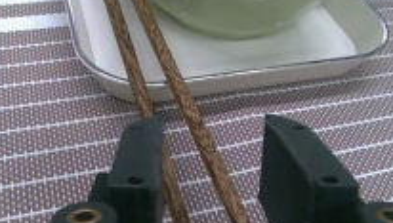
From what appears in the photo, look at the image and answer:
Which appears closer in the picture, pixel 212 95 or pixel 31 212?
pixel 31 212

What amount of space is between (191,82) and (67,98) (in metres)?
0.053

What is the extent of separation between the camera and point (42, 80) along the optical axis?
0.178m

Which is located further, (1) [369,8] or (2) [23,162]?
(1) [369,8]

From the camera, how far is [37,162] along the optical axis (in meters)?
0.151

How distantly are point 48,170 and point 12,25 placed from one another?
0.089 m

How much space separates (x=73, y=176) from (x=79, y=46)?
5.3 cm

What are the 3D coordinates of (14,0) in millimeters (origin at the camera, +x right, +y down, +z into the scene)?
(-95, -58, 212)

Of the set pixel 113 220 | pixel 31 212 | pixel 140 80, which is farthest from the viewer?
pixel 140 80

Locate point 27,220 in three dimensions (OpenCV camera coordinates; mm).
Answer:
(-58, 37, 136)

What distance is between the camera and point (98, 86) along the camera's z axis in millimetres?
181

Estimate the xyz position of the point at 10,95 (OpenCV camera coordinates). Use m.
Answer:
(-0.078, -0.006, 0.170)

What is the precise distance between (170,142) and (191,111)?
0.080 feet

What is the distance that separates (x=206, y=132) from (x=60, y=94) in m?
0.075

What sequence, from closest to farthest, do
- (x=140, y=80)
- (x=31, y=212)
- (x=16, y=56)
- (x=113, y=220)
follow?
(x=113, y=220), (x=31, y=212), (x=140, y=80), (x=16, y=56)

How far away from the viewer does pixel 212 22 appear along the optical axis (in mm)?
193

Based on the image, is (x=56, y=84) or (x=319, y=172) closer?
(x=319, y=172)

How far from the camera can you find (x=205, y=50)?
0.203 m

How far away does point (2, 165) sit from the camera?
0.148m

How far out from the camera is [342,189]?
0.077m

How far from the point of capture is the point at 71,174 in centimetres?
15.0

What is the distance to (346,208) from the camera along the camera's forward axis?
78 mm

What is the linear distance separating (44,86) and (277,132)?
4.59 inches
